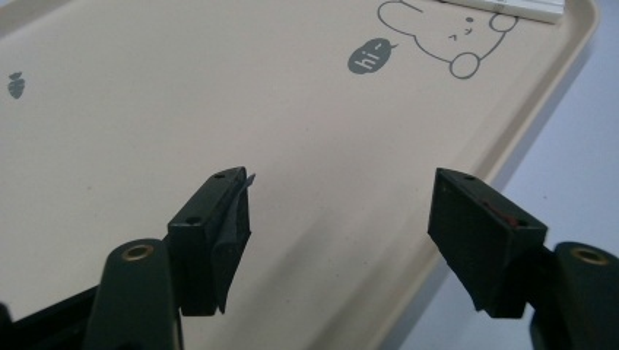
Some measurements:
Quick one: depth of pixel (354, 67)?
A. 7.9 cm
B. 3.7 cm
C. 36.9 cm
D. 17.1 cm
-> D.
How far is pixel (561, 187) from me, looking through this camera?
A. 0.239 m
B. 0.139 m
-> B.
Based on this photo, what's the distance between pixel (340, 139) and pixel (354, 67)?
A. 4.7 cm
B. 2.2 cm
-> A.
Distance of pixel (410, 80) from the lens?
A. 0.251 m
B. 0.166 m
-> B.
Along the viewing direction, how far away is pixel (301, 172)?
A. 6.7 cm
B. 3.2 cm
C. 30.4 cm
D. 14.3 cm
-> D.
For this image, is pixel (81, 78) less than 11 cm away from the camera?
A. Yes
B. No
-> B.
